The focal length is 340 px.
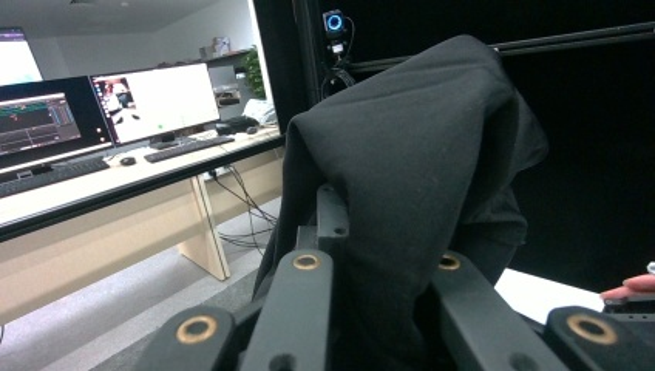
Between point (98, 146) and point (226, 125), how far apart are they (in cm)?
65.3

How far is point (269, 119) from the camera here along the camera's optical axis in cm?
211.1

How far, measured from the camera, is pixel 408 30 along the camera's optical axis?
3.834 feet

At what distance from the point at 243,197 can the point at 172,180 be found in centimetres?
78.1

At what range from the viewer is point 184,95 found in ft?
6.304

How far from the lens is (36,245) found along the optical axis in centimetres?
126.4

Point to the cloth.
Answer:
[417, 178]

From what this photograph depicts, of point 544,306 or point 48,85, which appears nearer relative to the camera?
point 544,306

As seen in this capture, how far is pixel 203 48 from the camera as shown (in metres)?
6.307

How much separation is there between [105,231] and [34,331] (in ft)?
2.652

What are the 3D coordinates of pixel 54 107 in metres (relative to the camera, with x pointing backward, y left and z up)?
(-1.521, 1.246, 0.361)

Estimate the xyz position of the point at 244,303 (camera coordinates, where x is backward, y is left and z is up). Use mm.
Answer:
(-1668, 409, -586)

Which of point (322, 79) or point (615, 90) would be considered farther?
point (322, 79)

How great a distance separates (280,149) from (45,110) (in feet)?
3.657

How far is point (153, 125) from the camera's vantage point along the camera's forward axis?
1836mm

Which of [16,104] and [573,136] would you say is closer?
[573,136]

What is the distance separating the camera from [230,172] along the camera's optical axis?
177.3cm

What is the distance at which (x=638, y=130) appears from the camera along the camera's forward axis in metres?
0.839
